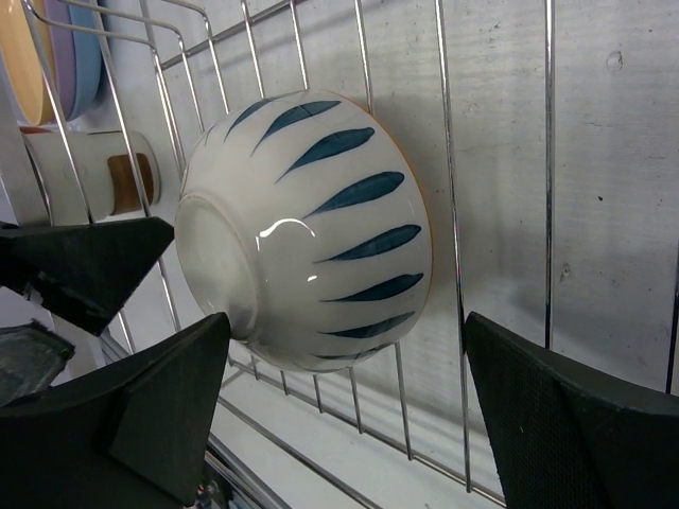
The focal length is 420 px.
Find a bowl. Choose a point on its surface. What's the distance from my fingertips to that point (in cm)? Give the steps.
Where the fingertips would meet: pixel (344, 311), depth ≈ 14.9 cm
Bowl: pixel (319, 223), depth ≈ 11.7 cm
Ahead = object depth - fingertip depth = 11.7 - 14.9 = -3.2 cm
Right of the fingertips ≈ -0.6 cm
Down from the fingertips ≈ -2.8 cm
Total distance = sqrt(ahead^2 + right^2 + down^2) = sqrt((-3.2)^2 + (-0.6)^2 + (-2.8)^2) = 4.3 cm
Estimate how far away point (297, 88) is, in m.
0.20
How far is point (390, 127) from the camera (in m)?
0.17
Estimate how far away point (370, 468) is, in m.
0.26
